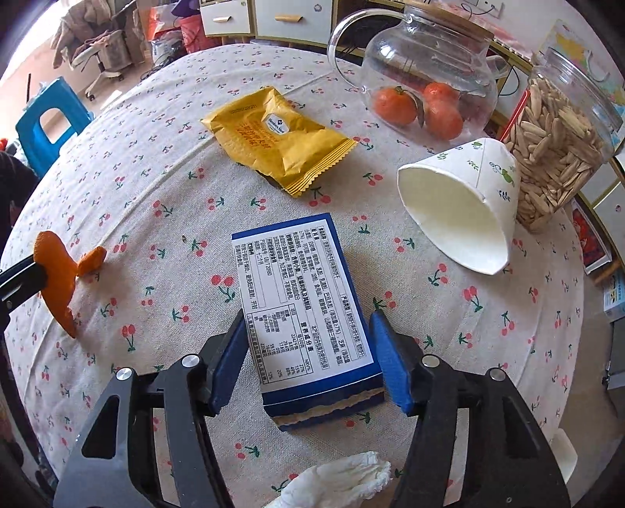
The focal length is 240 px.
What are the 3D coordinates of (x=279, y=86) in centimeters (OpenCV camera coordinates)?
(-3.5, -18.1, 21.2)

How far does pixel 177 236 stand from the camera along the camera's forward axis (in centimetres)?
14.2

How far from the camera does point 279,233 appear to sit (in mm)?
127

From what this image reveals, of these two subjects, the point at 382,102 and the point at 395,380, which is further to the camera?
the point at 382,102

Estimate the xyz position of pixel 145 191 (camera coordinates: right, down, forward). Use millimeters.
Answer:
(-134, -51, 154)

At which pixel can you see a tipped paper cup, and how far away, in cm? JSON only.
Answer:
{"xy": [465, 203], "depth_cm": 10.6}

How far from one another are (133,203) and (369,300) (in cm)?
18.9

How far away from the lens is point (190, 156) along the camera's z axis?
0.550ft

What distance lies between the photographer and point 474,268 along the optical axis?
0.407 ft

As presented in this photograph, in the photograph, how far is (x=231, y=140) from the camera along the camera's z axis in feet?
0.516

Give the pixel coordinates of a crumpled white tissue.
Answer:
(340, 483)

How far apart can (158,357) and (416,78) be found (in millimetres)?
274

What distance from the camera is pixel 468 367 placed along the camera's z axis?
0.361 ft

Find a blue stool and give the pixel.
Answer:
(47, 125)

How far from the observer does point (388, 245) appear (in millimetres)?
142

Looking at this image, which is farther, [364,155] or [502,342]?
[364,155]

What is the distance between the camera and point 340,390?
93 mm

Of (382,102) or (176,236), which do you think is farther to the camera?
(382,102)

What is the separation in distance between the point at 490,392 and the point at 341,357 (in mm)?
65

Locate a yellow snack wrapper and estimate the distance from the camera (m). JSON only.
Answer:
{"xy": [277, 137], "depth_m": 0.169}

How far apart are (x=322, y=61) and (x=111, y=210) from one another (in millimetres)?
300
